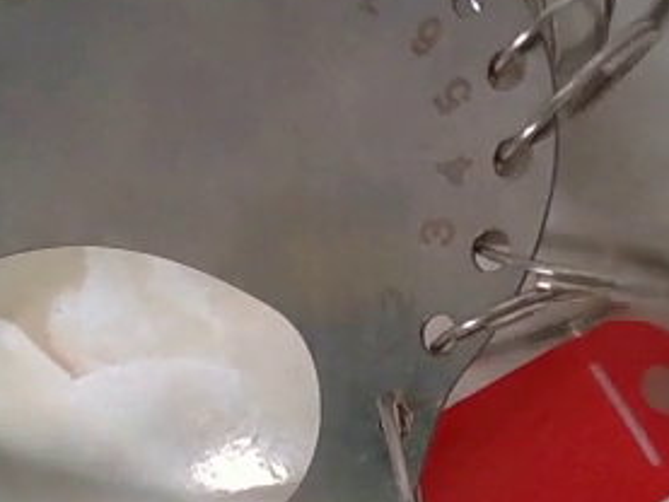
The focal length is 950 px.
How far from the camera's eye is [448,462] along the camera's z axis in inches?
4.60

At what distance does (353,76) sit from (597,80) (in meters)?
0.03

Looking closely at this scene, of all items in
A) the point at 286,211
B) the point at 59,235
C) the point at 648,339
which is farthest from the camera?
the point at 59,235

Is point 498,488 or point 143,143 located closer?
point 498,488

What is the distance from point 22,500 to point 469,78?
11.0cm

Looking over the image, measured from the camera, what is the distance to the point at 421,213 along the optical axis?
12.3cm

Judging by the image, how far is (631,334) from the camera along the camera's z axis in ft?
0.37

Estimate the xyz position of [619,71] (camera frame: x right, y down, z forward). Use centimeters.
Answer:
(3.5, -2.2, 11.6)

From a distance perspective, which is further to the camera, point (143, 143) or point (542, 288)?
point (143, 143)

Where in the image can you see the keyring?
(126, 124)

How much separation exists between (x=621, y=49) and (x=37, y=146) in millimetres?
94

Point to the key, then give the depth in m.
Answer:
[578, 450], 0.111 m

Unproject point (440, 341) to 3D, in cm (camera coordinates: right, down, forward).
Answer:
(1.4, 1.2, 12.2)

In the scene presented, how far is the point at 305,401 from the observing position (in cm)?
14.1

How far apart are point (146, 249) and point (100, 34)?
0.110 feet

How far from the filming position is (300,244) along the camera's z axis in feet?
0.44

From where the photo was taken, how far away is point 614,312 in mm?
117

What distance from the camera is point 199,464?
5.97 inches

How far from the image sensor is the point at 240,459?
148 mm
